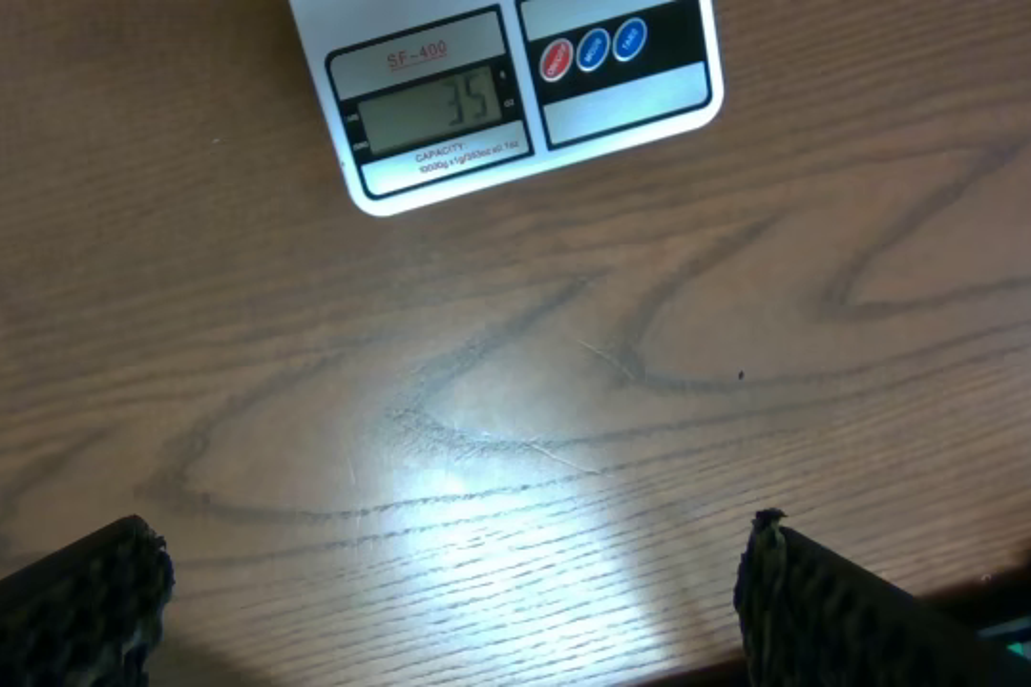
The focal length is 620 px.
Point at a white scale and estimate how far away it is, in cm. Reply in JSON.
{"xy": [482, 92], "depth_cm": 23.4}
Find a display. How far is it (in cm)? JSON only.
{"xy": [447, 105], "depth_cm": 23.4}
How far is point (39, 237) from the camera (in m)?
0.254
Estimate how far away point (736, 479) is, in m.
0.282
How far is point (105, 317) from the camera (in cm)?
26.0
